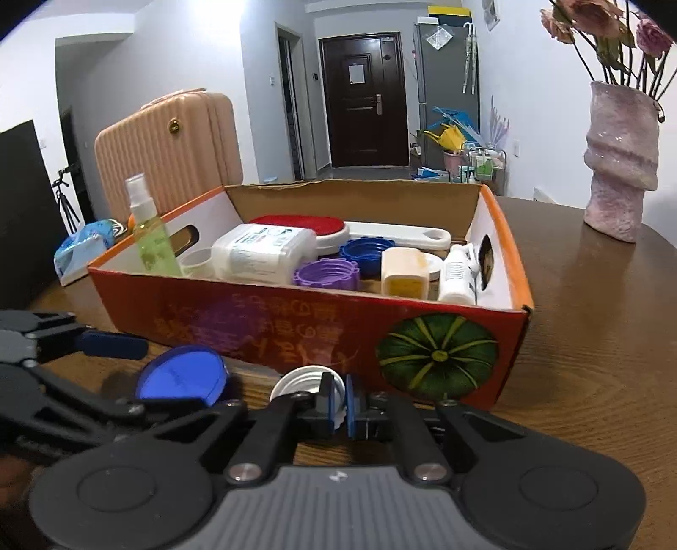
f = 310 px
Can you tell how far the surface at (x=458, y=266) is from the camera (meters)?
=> Roughly 0.23 m from the viewpoint.
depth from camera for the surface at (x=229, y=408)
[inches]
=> About 3 in from the camera.
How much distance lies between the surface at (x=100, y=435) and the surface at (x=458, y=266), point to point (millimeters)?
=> Approximately 251 mm.
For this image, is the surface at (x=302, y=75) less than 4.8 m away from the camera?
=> Yes.
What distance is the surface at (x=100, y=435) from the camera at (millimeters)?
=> Depth: 90 mm.
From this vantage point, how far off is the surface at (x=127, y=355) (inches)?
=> About 7 in.
